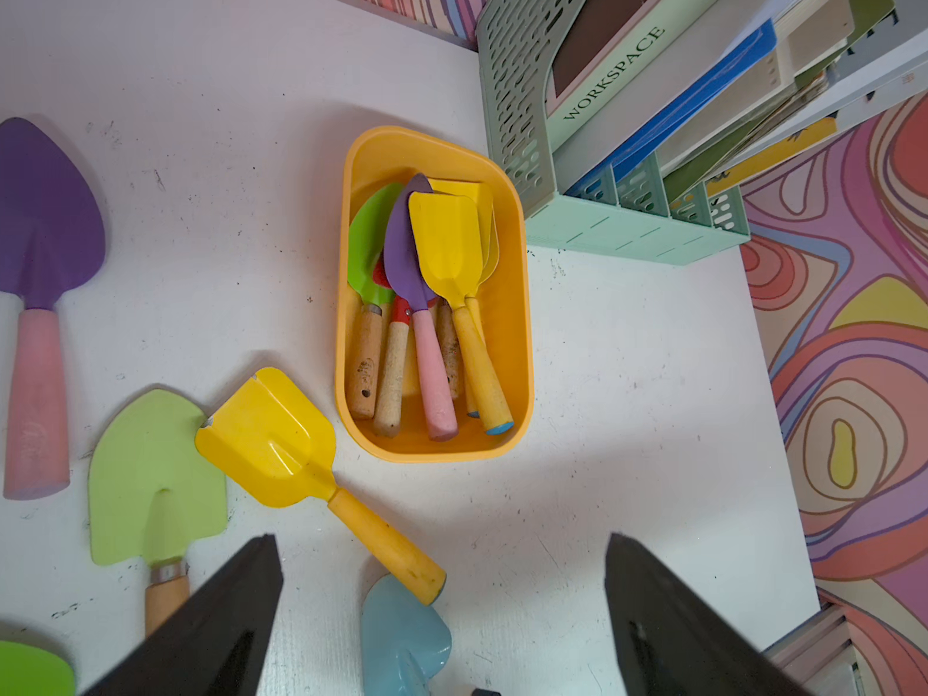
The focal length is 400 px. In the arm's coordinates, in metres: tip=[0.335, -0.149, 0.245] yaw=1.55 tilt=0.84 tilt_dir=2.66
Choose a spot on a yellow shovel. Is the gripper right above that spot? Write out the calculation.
Yellow shovel: at (267, 437)
Going straight down, the gripper lands at: (301, 487)
Gap right in the picture ≈ -0.027 m
Gap up in the picture ≈ 0.033 m
Picture right, in the arm's axes = (cos(yaw), sin(yaw)) = (cos(1.55), sin(1.55)) = (0.021, 1.000)
Picture up, in the arm's axes = (-sin(yaw), cos(yaw)) = (-1.000, 0.021)
Move = gap right × picture right + gap up × picture up = -0.027 × (0.021, 1.000) + 0.033 × (-1.000, 0.021) = (-0.034, -0.026) m
Target = tip + move = (0.335, -0.149) + (-0.034, -0.026) = (0.301, -0.175) m
Length of the move = √((-0.034)² + (-0.026)²) = 0.043 m
Lined up (within 0.02 m)? 0.043 ≥ 0.02, so no
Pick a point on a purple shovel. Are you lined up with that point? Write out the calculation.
Purple shovel: at (23, 214)
Going straight down, the gripper lands at: (301, 487)
Gap right in the picture ≈ -0.182 m
Gap up in the picture ≈ 0.161 m
Picture right, in the arm's axes = (cos(yaw), sin(yaw)) = (cos(1.55), sin(1.55)) = (0.021, 1.000)
Picture up, in the arm's axes = (-sin(yaw), cos(yaw)) = (-1.000, 0.021)
Move = gap right × picture right + gap up × picture up = -0.182 × (0.021, 1.000) + 0.161 × (-1.000, 0.021) = (-0.165, -0.179) m
Target = tip + move = (0.335, -0.149) + (-0.165, -0.179) = (0.170, -0.328) m
Length of the move = √((-0.165)² + (-0.179)²) = 0.243 m
Lined up (within 0.02 m)? 0.243 ≥ 0.02, so no
